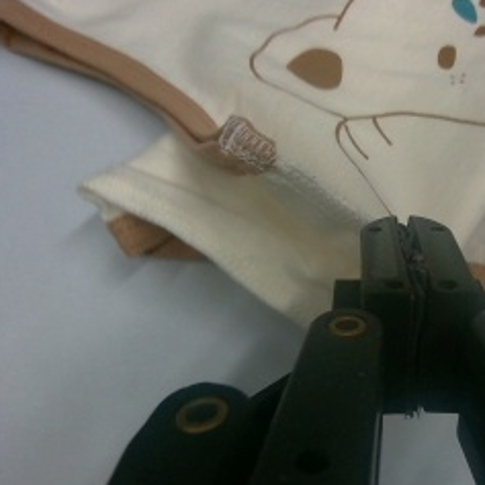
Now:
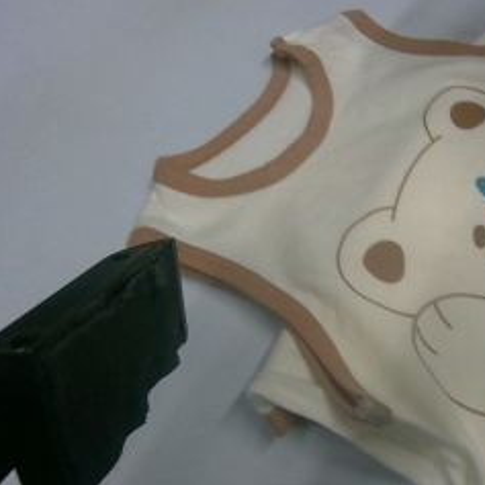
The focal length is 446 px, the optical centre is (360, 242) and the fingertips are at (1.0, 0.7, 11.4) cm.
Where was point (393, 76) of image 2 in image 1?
out of view
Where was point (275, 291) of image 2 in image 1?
[163, 84]
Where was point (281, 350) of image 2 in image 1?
[152, 151]
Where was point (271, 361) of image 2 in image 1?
[133, 159]
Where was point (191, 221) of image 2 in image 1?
[76, 7]
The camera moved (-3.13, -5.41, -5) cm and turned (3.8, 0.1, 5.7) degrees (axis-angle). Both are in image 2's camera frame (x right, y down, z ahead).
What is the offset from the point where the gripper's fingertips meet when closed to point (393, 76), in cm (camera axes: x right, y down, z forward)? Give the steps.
Same point in image 1: out of view, so can't triangulate
Estimated depth ≈ 29.0 cm
Right of the camera = (x − centre x) × depth ÷ focal length = (393 − 360) × 29.0 ÷ 446 = 2.1 cm
Down from the camera = (y − centre y) × depth ÷ focal length = (76 − 242) × 29.0 ÷ 446 = -10.8 cm
Offset = (right, down, depth) − fingertips = (2.1, -10.8, 29.0) − (1.0, 0.7, 11.4) = (1.1, -11.5, 17.6) cm
Is that point where the fingertips would close? no
